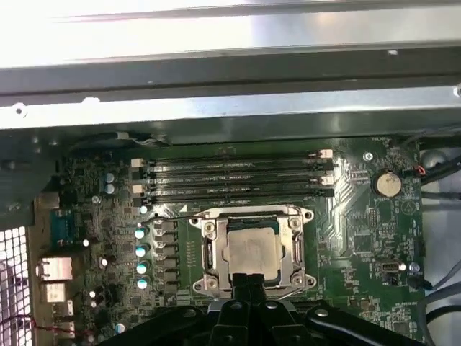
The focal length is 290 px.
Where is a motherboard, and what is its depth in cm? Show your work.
Location: (320, 215)
Edges: (52, 242), (421, 237)
Size in the image = √((421 − 52)² + (242 − 237)²) = 369 px
Actual size ≈ 30.3 cm
Depth = focal length × actual size ÷ size in the image = 290 × 30.3 ÷ 369 = 23.8 cm
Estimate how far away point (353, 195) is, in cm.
23.7
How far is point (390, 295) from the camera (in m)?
0.237
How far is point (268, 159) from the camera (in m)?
0.235
